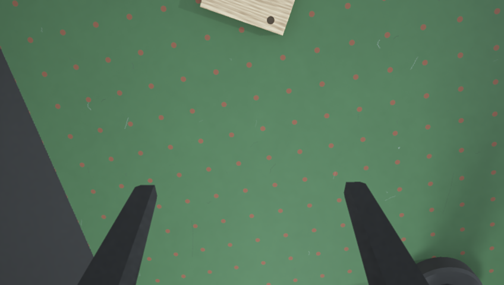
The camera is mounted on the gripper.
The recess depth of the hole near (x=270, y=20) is 0.7 cm.
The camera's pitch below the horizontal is 70 degrees.
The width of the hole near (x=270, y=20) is 0.7 cm.
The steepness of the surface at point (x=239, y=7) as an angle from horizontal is 0 degrees.
